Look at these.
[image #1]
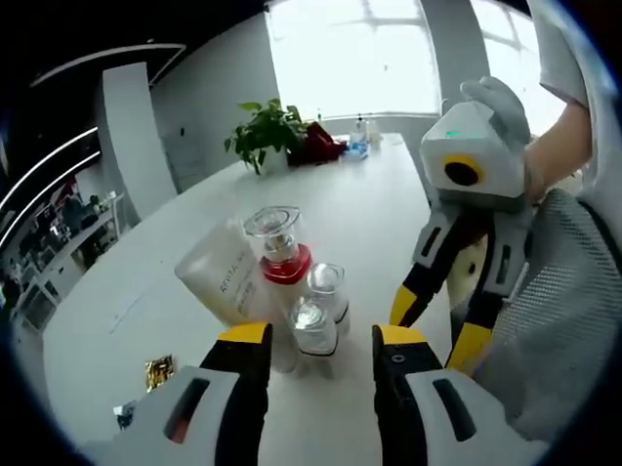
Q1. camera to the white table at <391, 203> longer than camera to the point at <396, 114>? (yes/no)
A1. no

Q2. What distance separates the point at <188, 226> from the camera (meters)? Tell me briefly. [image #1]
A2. Its depth is about 0.59 m.

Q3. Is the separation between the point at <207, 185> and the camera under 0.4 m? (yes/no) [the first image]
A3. no

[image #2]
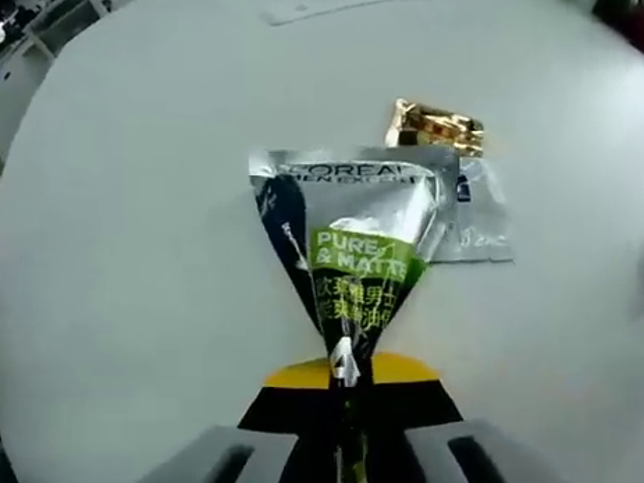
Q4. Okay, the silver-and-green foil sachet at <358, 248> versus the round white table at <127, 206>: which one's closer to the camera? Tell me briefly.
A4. The silver-and-green foil sachet is nearer.

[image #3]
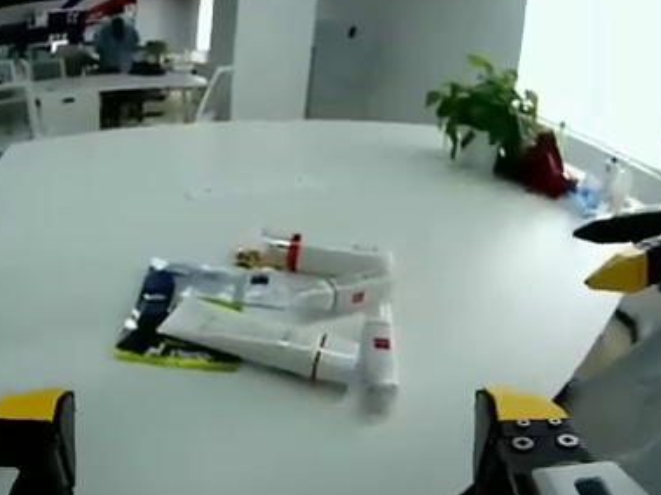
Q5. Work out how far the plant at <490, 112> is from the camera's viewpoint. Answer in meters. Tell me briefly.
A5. Close to 0.96 m.

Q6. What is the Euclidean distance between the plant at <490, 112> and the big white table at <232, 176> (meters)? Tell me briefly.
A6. 0.76 m or so.

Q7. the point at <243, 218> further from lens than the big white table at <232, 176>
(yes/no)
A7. no

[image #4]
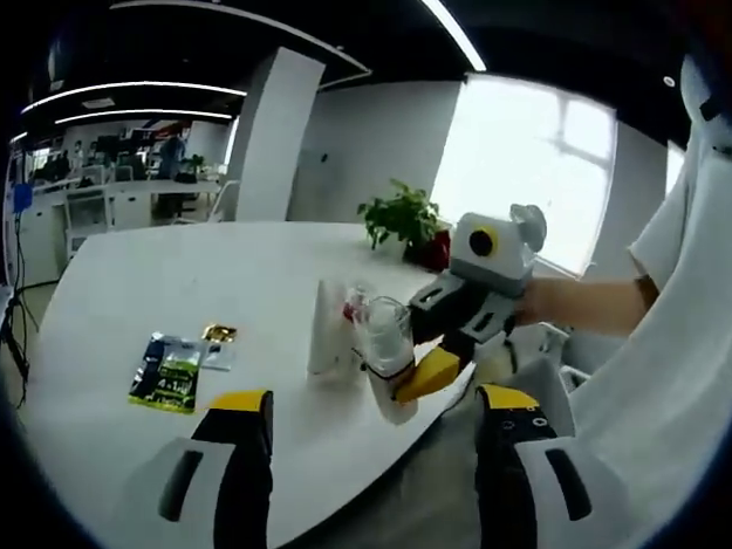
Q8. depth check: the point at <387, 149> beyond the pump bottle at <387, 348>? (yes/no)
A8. yes

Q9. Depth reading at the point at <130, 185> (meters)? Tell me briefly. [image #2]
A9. It's 0.18 m away.

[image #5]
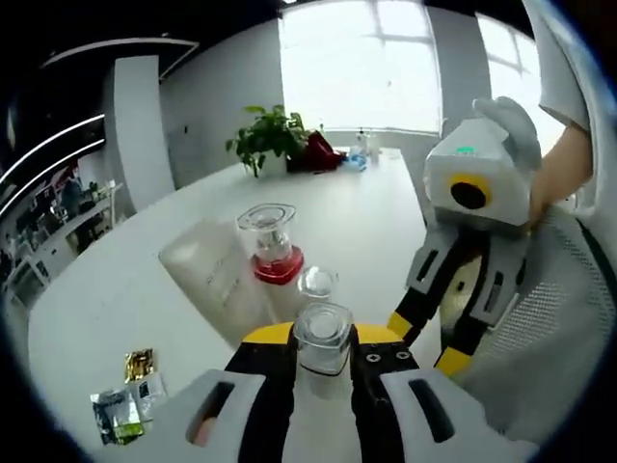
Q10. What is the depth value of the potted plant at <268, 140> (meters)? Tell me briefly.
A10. Roughly 0.77 m.

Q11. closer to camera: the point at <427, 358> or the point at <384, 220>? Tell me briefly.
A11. The point at <427, 358> is the nearer one.

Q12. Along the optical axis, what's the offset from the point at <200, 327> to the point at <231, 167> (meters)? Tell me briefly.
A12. 1.07 m more distance.

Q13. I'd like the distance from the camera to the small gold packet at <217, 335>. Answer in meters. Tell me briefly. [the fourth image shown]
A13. About 0.39 m.

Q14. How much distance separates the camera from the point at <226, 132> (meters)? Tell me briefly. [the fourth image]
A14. Close to 4.41 m.

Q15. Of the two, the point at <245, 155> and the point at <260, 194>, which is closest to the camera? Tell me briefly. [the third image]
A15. Going with the point at <260, 194>.

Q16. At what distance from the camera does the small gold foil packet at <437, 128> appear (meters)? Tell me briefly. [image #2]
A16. About 0.17 m.

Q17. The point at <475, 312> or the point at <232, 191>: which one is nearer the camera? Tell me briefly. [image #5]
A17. The point at <475, 312>, it seems.

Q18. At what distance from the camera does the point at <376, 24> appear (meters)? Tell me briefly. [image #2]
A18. Roughly 0.24 m from the viewpoint.

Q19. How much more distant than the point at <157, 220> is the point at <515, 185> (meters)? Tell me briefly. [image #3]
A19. The point at <515, 185> is farther by 0.50 m.

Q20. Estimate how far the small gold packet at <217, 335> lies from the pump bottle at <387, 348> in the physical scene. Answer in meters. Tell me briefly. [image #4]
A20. Close to 0.39 m.

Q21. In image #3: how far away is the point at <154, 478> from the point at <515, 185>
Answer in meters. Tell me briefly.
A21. ~1.13 m

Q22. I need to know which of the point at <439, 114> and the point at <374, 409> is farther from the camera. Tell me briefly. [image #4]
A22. My answer is the point at <439, 114>.

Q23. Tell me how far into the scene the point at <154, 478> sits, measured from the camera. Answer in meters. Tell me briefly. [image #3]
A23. Estimated at 0.21 m.

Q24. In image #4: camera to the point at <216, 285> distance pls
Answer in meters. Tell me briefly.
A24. The depth is 0.55 m.

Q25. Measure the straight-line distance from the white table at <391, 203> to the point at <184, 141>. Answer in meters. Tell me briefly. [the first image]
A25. That's roughly 3.40 m.

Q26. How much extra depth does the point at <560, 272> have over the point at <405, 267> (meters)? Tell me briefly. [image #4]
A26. The point at <560, 272> is 0.69 m farther back.

